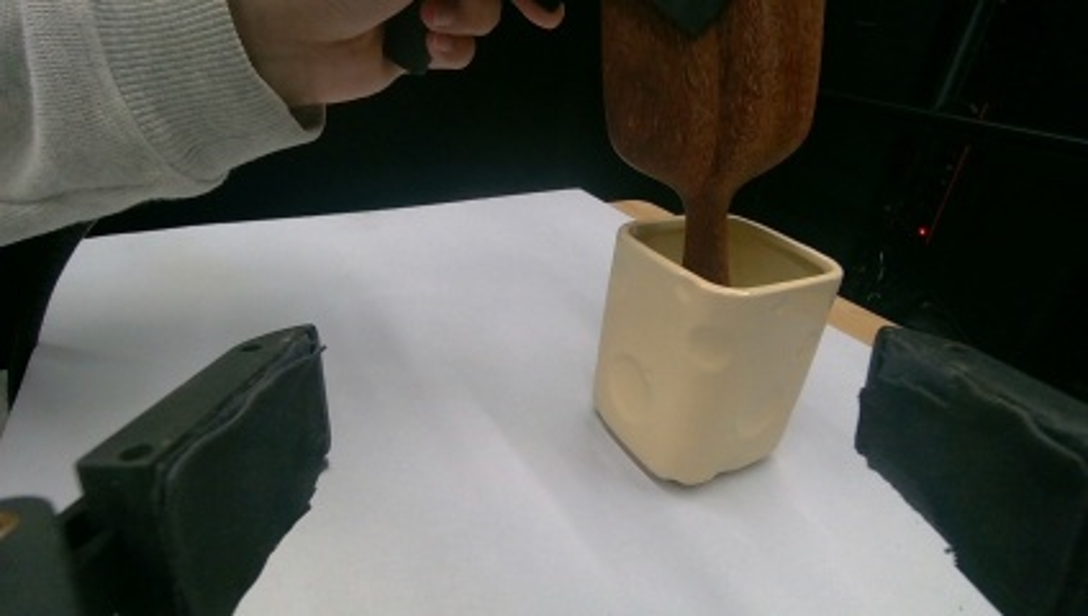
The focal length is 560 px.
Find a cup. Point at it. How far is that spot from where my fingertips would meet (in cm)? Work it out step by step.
Where the fingertips would meet: at (587, 340), depth: about 11.2 cm
Cup: at (709, 345), depth: about 22.5 cm
Forward = object depth - fingertip depth = 22.5 - 11.2 = 11.3 cm
Right of the fingertips: about 5.8 cm
Down from the fingertips: about 0.9 cm
Distance = sqrt(forward^2 + right^2 + down^2) = sqrt(11.3^2 + 5.8^2 + 0.9^2) = 12.7 cm
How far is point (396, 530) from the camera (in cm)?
23.8
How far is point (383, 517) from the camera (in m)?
0.243
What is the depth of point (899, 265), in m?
1.750
